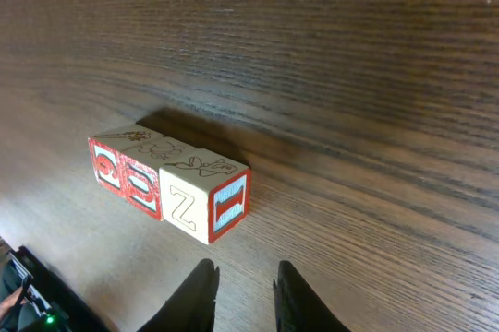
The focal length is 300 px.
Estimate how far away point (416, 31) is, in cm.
8.6
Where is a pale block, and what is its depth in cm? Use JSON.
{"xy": [204, 179], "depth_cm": 12.8}
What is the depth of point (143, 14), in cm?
15.1
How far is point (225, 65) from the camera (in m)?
0.131
